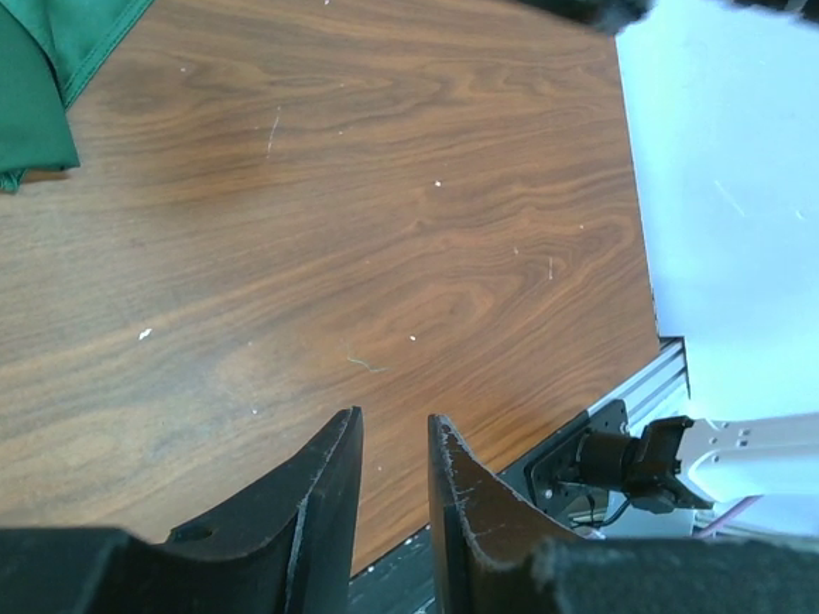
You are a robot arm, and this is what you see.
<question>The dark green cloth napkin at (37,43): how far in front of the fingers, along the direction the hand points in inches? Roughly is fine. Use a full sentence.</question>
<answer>Measured along the approach axis, the fingertips are short of the dark green cloth napkin at (37,43) by 8 inches.</answer>
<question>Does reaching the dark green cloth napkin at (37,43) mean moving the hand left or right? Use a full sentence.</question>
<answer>Relative to my fingers, the dark green cloth napkin at (37,43) is on my left.</answer>
